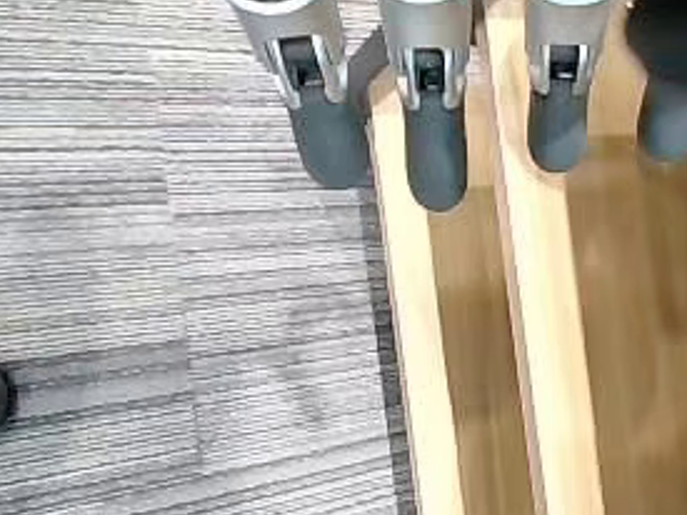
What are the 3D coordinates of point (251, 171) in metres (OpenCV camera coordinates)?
(-0.066, -0.065, 0.596)

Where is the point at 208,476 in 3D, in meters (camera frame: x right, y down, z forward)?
(-0.094, 0.158, 0.569)

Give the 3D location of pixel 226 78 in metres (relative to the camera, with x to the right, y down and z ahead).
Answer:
(-0.083, -0.133, 0.599)

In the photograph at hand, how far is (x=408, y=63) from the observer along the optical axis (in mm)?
148

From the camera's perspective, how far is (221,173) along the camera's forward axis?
590 mm

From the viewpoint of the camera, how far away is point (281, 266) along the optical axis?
59.5 centimetres

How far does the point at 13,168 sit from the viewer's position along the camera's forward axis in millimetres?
559

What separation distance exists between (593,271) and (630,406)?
67 mm

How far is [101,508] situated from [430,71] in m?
0.485

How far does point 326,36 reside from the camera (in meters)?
0.141

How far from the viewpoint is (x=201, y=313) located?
577 millimetres

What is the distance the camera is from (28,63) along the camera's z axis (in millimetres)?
569

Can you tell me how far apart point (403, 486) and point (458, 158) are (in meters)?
0.490

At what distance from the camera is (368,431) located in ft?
1.982

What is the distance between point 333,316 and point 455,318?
12.2cm

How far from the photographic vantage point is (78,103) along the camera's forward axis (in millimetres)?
572

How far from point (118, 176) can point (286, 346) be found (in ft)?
0.549
